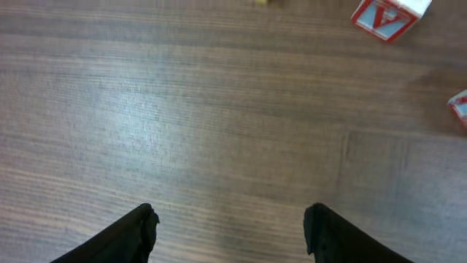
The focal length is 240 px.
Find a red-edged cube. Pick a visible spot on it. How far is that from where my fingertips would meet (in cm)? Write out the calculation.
Where the fingertips would meet: at (231, 216), depth ≈ 9.5 cm
Red-edged cube: at (386, 14), depth ≈ 13.4 cm
Ahead = object depth − fingertip depth = 13.4 − 9.5 = 3.9 cm
Right of the fingertips ≈ 8.8 cm
Down from the fingertips ≈ -10.1 cm
Distance = √(ahead² + right² + down²) = √(3.9² + 8.8² + (-10.1)²) = 14.0 cm
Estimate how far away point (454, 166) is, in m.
0.144
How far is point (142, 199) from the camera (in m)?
0.150
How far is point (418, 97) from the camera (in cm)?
14.9
